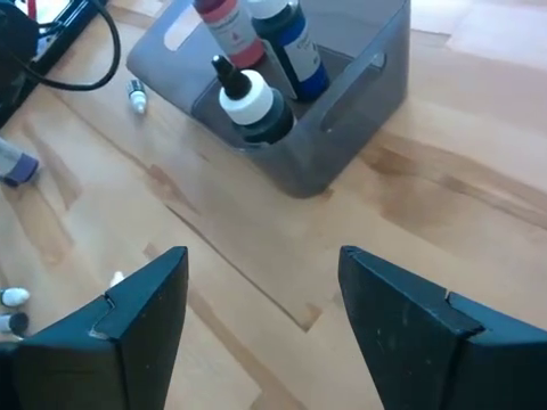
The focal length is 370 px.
**Am I to the right of the grey tub @ (x=307, y=125), meaning I should slide left? Return JSON.**
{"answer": false}

**How far forward along the gripper's axis does the grey tub @ (x=307, y=125) sit relative to the gripper's fingertips? (in mm) Return JSON.**
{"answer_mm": 108}

